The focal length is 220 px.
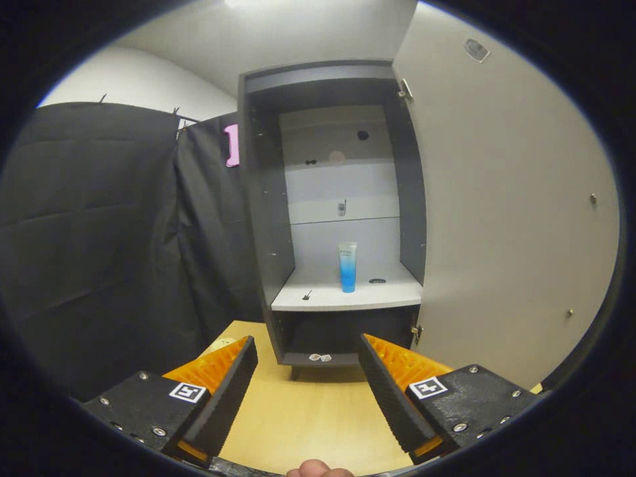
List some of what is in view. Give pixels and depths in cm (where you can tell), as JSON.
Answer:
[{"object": "wooden table", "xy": [304, 411]}, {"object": "tall dark grey cabinet", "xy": [264, 218], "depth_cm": 46.3}, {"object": "higher shelf", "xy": [344, 213], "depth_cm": 66.5}]

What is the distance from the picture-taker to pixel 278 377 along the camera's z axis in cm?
52.2

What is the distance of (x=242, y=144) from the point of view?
36.7 centimetres

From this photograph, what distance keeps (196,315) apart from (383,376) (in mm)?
1179

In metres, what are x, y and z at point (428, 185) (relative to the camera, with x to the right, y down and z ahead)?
(0.204, -0.114, 0.352)

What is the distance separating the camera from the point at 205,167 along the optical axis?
96.9 centimetres

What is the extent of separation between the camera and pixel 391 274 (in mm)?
572

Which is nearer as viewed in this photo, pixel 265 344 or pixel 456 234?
pixel 456 234

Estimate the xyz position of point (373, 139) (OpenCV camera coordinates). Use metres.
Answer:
(0.180, -0.362, 0.609)

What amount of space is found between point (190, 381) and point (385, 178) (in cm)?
68.9

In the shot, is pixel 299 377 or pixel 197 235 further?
pixel 197 235

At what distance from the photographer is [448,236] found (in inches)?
11.85

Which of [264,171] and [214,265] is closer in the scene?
[264,171]

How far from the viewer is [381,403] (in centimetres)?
7.8

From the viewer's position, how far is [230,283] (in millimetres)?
1015

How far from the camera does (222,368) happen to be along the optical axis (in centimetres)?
9.4

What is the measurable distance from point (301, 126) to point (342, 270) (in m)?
0.536
